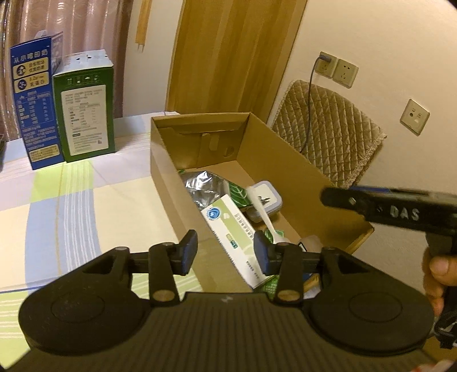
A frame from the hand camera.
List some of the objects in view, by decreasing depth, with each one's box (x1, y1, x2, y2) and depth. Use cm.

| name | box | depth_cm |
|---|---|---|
| wall power outlet | [315, 52, 338, 78] | 65.9 |
| beige quilted chair | [272, 80, 386, 188] | 63.6 |
| wooden door | [167, 0, 307, 122] | 63.1 |
| wall power outlet | [333, 59, 359, 88] | 60.7 |
| cardboard box | [151, 113, 373, 292] | 49.6 |
| green plastic package | [179, 171, 252, 212] | 35.9 |
| white plastic spoon | [246, 187, 290, 244] | 35.3 |
| cardboard box | [53, 50, 115, 162] | 30.4 |
| white green box | [201, 195, 268, 288] | 25.1 |

